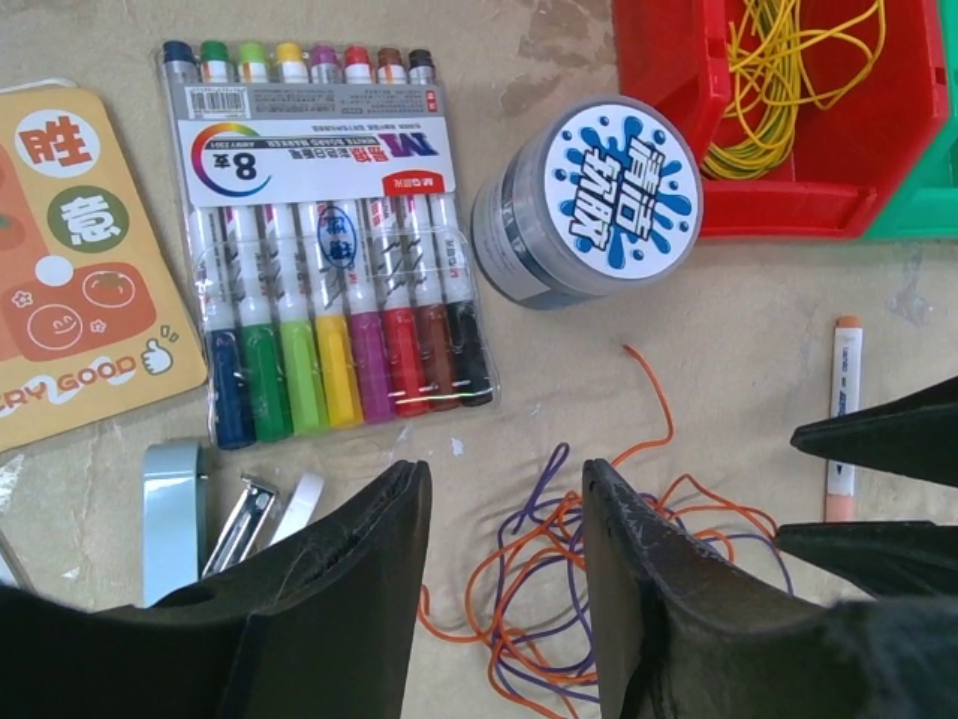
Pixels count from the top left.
If the camera image were flipped horizontally, on which side of the orange notebook seen at (45,337) would the marker pack seen at (310,128) appear, left or right?
Options: right | left
left
As a shutter curtain closes across the frame starting from the right, which is hidden last, the orange notebook seen at (45,337) or the marker pack seen at (310,128)?
Options: the marker pack | the orange notebook
the orange notebook
